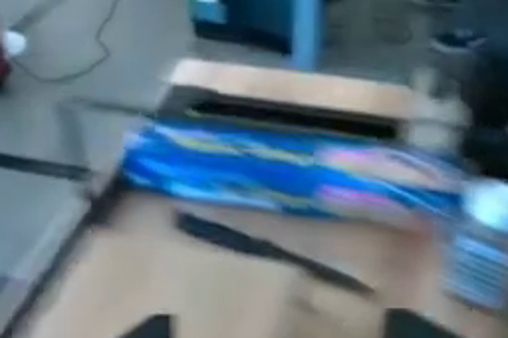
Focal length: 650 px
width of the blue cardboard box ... 8.0 cm.
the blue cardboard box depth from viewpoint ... 63.9 cm.
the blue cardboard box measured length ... 33.4 cm.
